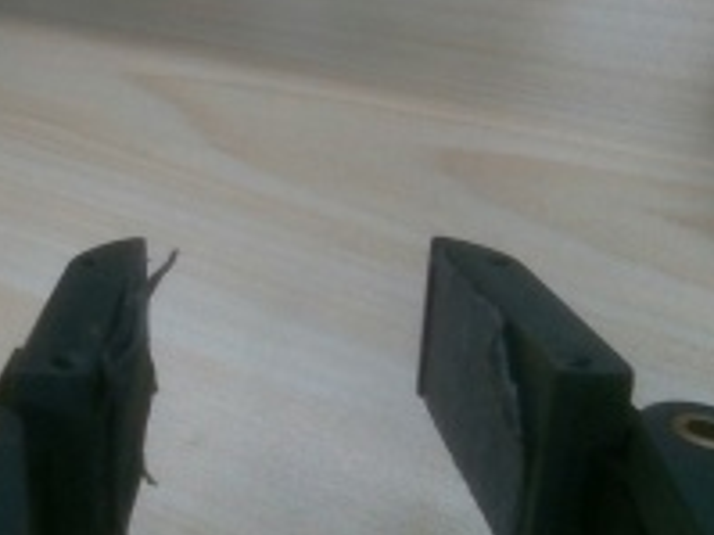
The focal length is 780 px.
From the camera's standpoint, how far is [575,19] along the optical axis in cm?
20.3

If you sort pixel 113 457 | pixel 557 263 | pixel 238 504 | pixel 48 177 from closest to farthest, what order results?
pixel 113 457
pixel 238 504
pixel 557 263
pixel 48 177

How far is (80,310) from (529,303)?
0.048 metres

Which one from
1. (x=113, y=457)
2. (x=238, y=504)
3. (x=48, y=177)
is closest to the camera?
(x=113, y=457)

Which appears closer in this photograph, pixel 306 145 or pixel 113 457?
pixel 113 457

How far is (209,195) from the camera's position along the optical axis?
18.2cm

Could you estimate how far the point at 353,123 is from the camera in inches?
7.52

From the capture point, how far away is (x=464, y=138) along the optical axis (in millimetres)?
186

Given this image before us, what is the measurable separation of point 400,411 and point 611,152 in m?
0.076

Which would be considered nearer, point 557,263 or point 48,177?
point 557,263

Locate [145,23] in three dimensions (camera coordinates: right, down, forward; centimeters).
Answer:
(-6.0, -7.0, 21.4)

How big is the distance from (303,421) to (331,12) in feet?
0.375

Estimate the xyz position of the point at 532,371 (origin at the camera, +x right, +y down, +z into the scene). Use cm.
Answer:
(1.6, 1.0, 7.9)

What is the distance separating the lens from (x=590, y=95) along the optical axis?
190mm

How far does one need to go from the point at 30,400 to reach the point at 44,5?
19.1 cm

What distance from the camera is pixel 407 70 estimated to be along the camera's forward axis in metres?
0.198

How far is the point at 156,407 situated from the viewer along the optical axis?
15.6cm

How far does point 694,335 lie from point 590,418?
92 mm

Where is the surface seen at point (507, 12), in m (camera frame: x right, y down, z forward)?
(0.037, -0.065, 0.206)

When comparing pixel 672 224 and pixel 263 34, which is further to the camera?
pixel 263 34

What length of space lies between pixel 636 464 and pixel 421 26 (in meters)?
0.154

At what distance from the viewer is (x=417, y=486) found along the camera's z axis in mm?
146

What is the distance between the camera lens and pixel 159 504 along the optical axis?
0.146 m
